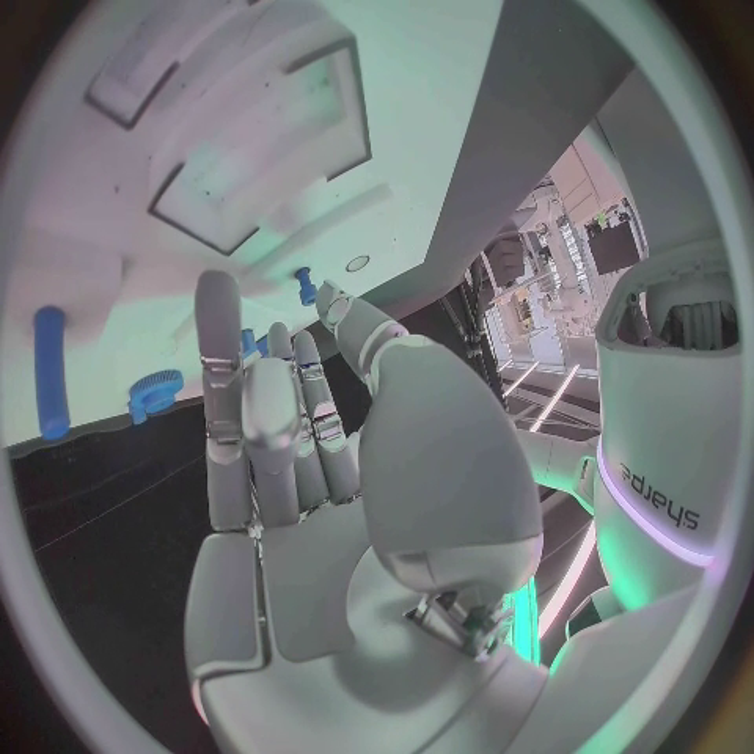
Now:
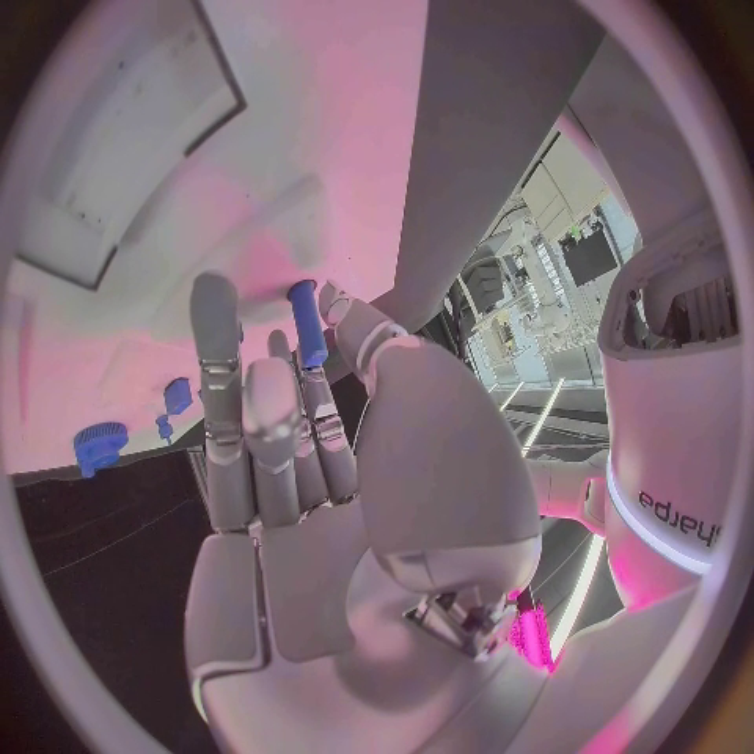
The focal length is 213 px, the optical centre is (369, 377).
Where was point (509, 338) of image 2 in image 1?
[527, 316]
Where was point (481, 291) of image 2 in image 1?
[502, 265]
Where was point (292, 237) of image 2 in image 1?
[360, 225]
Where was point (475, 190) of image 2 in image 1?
[501, 190]
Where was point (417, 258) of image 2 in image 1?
[446, 239]
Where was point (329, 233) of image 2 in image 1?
[385, 222]
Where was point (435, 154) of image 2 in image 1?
[472, 167]
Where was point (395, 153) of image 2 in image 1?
[442, 168]
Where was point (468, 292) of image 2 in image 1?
[489, 266]
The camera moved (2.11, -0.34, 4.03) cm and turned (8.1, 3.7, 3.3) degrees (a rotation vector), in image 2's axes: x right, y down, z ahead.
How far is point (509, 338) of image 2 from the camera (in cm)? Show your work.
In image 1: (527, 316)
Lens distortion: too large to triangulate
Depth by eye ≈ 300.3 cm
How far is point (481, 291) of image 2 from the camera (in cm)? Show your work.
In image 1: (502, 265)
Lens distortion: too large to triangulate
Depth by eye ≈ 172.0 cm
